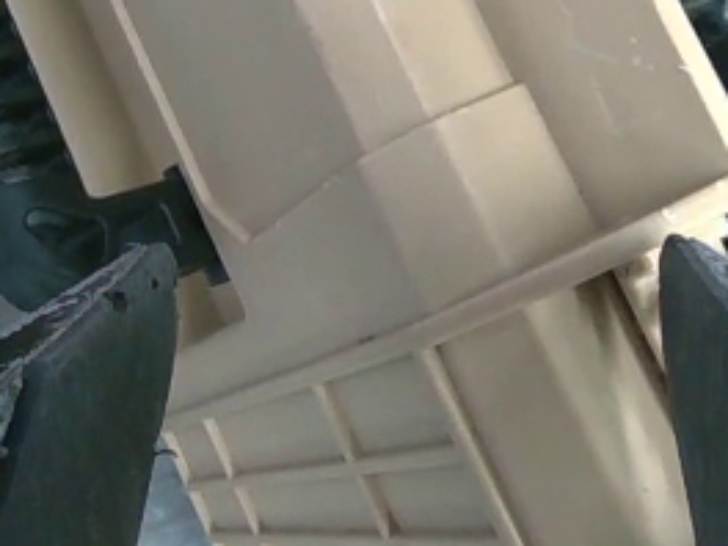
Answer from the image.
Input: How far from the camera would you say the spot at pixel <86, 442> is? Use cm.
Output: 11.5 centimeters or so.
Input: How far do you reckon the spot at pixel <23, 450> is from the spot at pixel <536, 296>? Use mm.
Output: About 87 millimeters.
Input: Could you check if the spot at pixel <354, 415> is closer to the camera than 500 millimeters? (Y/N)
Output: Y
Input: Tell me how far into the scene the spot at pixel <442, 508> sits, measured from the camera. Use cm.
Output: 19.5 centimeters, roughly.
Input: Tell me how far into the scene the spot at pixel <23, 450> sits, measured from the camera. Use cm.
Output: That's 9.8 centimeters.
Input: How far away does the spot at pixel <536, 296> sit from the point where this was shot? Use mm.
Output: That's 164 millimeters.
